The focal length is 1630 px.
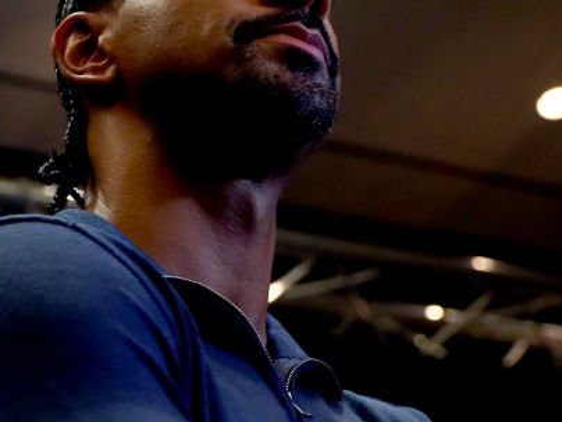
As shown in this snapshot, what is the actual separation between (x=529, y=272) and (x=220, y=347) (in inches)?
185

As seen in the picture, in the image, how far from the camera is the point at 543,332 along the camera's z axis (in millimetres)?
6059

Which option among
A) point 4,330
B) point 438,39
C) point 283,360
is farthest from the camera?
point 438,39

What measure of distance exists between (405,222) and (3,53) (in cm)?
178

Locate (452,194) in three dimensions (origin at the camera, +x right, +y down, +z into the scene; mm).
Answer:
(627, -60, 5953)

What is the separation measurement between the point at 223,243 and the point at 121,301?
0.34 m

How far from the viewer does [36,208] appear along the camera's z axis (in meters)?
4.85

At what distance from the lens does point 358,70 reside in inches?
208

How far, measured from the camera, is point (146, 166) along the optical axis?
1359 mm

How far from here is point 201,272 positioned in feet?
4.22

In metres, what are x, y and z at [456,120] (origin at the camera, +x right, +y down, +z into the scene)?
(0.60, -0.30, 5.54)

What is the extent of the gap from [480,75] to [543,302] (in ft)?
3.36

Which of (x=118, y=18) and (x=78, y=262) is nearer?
(x=78, y=262)

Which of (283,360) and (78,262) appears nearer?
(78,262)

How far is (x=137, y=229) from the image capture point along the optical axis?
133 cm

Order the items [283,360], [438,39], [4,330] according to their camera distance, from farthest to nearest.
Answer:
[438,39], [283,360], [4,330]

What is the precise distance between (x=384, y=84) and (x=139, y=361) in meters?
4.45

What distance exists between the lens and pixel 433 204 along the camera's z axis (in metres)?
6.01

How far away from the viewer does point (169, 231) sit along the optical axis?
4.32 ft

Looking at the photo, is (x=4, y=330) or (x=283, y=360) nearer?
(x=4, y=330)

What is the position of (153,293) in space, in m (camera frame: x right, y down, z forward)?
(-0.08, 0.05, 1.06)

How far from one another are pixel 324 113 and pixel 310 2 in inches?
4.6

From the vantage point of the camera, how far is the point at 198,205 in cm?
134
